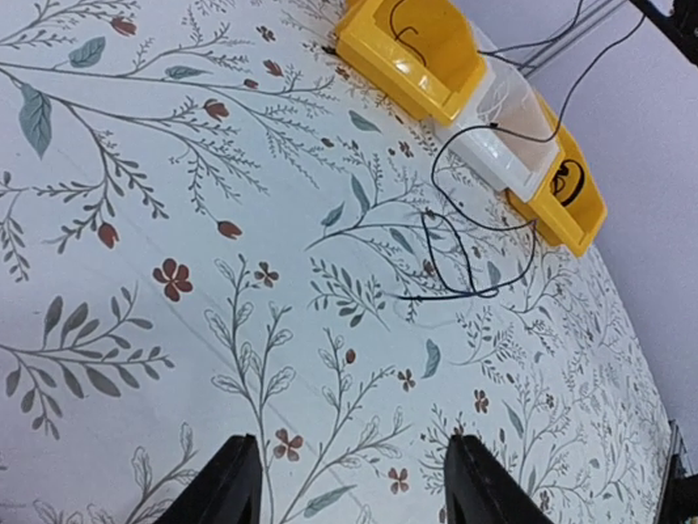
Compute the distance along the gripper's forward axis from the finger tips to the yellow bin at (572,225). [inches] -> 14
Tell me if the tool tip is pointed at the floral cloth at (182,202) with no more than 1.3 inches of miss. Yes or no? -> no
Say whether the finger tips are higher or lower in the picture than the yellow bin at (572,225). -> lower
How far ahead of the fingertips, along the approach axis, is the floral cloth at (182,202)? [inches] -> 4
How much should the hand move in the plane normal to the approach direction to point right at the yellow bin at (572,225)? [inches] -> 10 to the right / 4 down
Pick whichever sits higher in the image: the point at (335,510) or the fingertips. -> the fingertips
